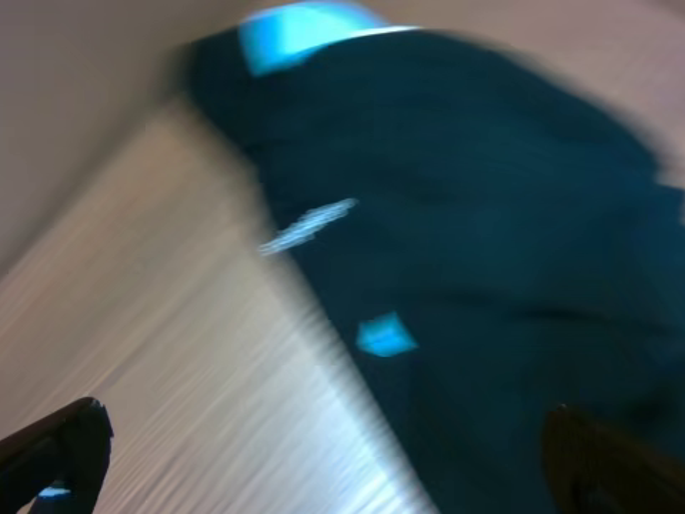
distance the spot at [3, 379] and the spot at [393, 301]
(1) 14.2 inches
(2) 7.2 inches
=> (1) 14.2 inches
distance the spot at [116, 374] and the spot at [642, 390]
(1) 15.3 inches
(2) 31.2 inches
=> (1) 15.3 inches
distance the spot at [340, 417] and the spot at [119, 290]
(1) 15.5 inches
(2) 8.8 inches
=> (2) 8.8 inches
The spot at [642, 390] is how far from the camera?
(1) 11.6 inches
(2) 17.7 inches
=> (1) 11.6 inches
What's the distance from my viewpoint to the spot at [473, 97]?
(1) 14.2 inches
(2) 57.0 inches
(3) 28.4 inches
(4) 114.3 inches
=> (1) 14.2 inches
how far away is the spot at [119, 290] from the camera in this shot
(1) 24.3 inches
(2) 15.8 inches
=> (2) 15.8 inches
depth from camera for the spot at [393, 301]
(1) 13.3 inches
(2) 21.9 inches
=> (1) 13.3 inches
